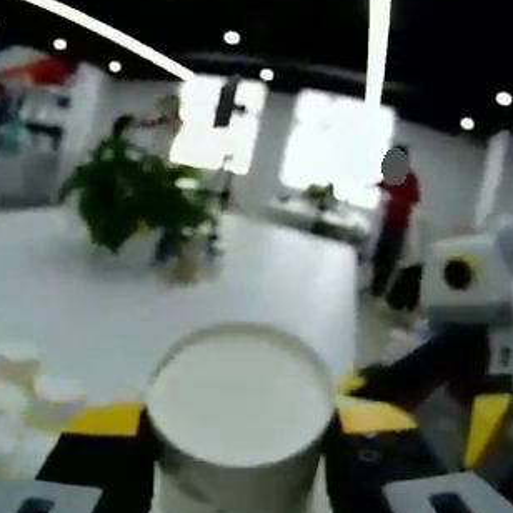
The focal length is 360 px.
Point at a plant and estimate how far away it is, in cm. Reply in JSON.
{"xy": [129, 190], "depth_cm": 73.2}
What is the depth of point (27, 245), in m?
0.846
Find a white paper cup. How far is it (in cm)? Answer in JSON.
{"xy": [239, 403], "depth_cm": 9.0}
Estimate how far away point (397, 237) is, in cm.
341.8
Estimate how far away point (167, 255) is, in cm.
90.3
